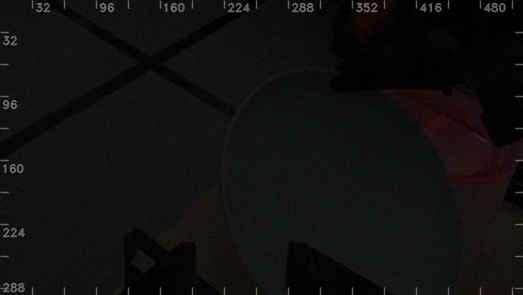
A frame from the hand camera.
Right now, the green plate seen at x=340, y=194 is 24.7 cm from the gripper tips.
